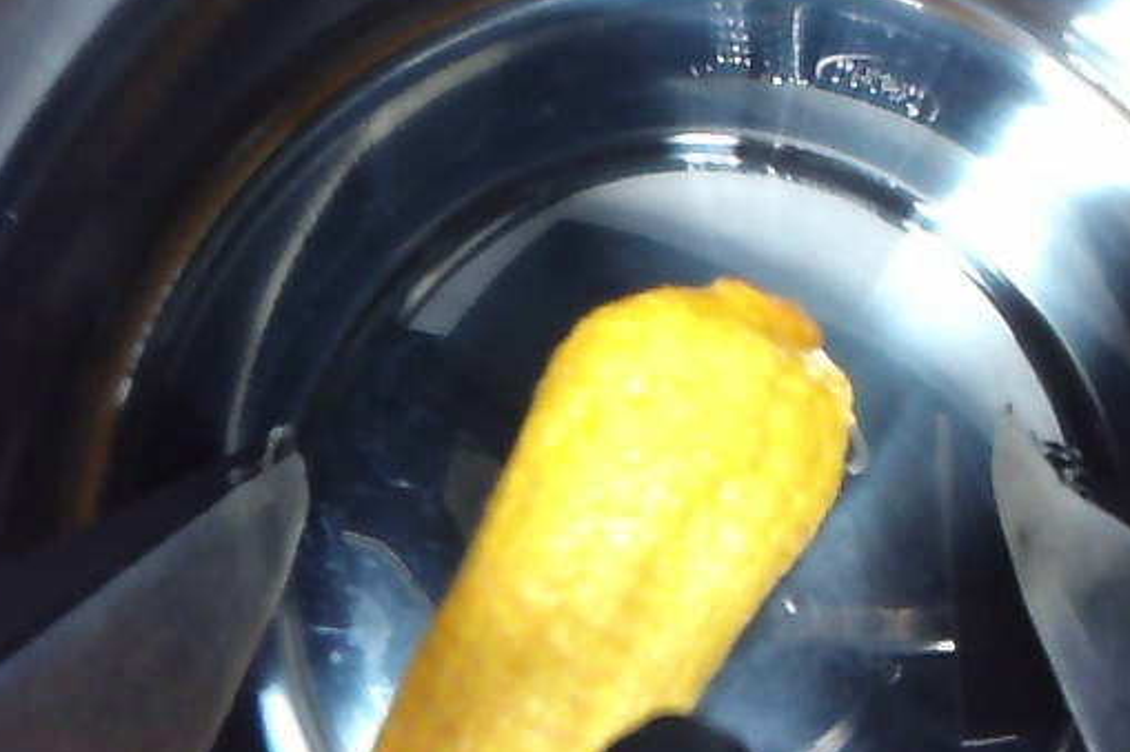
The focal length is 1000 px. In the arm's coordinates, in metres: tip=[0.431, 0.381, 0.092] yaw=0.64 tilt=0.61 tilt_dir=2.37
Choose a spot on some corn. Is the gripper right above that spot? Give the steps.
Corn: at (671, 478)
Where the gripper would land: (656, 458)
Gap right in the image: about 0.004 m
Gap up in the image: about -0.003 m
Image right, in the arm's axes = (cos(yaw), sin(yaw)) = (cos(0.64), sin(0.64)) = (0.802, 0.597)
Image up, in the arm's axes = (-sin(yaw), cos(yaw)) = (-0.597, 0.802)
Move = gap right * image right + gap up * image up = 0.004 * (0.802, 0.597) + (-0.003) * (-0.597, 0.802) = (0.005, 0.000) m
Goal = tip + move = (0.431, 0.381) + (0.005, 0.000) = (0.436, 0.381) m
Distance to move = sqrt(0.005^2 + 0.000^2) = 0.005 m
Lined up (within 0.02 m)? 0.005 < 0.02, so yes
